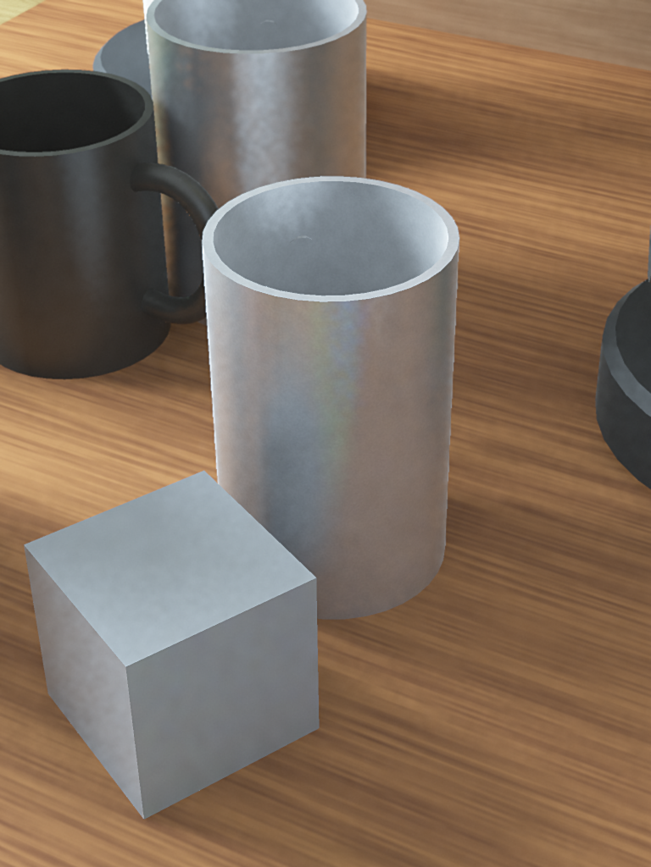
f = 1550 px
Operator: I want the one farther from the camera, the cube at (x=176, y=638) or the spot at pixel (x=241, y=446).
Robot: the spot at pixel (x=241, y=446)
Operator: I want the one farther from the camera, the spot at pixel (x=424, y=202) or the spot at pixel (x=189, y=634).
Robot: the spot at pixel (x=424, y=202)
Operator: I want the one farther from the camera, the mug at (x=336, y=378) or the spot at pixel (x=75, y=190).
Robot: the spot at pixel (x=75, y=190)
